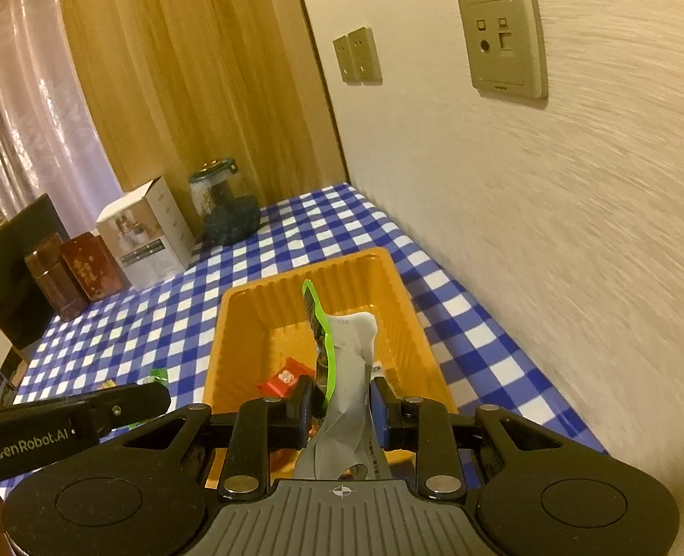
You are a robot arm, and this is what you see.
From the viewpoint of this shot, is pixel (439, 536) under 2 cm away? (Y/N)
N
How far apart are pixel (439, 536) and pixel (226, 420) in real space, point to point?
About 6.4 cm
If you stretched a string from pixel (375, 198) straight to pixel (223, 134), how long would it be?
About 35.8 cm
what depth is pixel (370, 61) at
About 41.9 cm
Which is the more distant of pixel (375, 198) and pixel (226, 420)?
Pixel (375, 198)
If you measured straight from pixel (333, 221) to pixel (187, 349) with a ruler, what would you get?
About 35.6 cm
How far does pixel (333, 221) lie from the point of view of this shot?
About 65.8 cm
